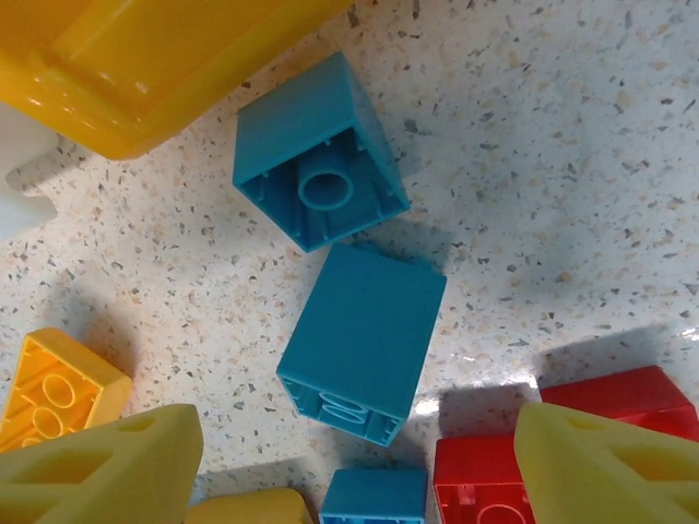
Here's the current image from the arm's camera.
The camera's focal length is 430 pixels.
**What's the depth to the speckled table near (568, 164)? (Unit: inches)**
4.2 in

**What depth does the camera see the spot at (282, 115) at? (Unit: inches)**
4.1 in

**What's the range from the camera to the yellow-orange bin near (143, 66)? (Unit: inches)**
3.3 in

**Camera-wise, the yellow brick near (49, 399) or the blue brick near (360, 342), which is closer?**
the blue brick

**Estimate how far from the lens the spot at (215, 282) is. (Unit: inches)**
5.6 in

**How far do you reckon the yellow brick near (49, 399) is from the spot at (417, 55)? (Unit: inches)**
6.3 in

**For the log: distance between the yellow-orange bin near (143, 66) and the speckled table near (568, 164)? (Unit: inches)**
3.9 in

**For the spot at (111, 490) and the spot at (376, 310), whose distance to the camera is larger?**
the spot at (376, 310)

